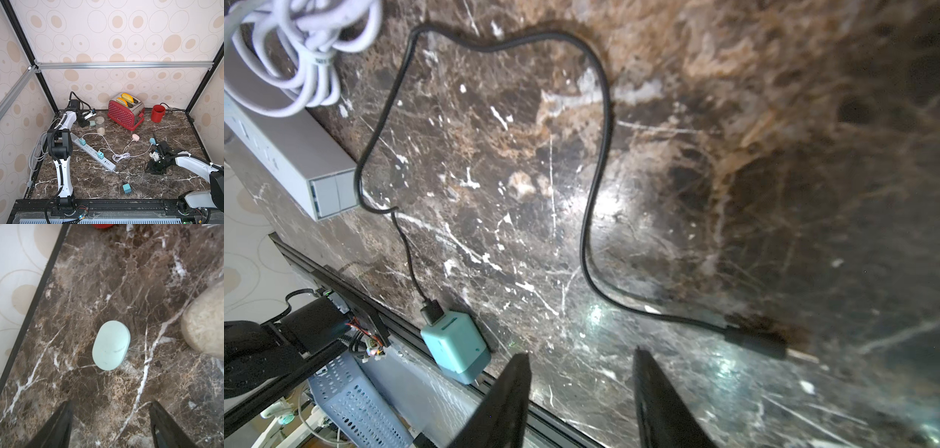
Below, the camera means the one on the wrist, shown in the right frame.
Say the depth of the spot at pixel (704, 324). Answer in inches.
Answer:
3.7 inches
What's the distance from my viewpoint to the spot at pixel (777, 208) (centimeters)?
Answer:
7.0 centimeters
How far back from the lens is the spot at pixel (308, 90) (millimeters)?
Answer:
139 millimeters
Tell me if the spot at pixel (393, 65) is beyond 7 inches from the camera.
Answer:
No
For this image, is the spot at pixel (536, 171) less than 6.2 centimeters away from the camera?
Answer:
No
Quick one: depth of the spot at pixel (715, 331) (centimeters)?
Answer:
9.3 centimeters
